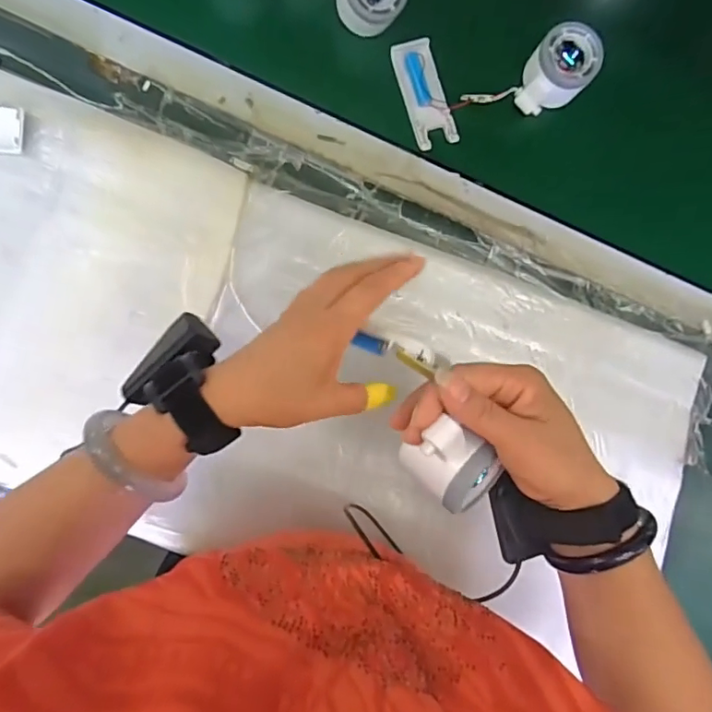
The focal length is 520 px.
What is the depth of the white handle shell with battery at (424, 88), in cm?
52.3
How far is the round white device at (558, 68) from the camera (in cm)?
50.6
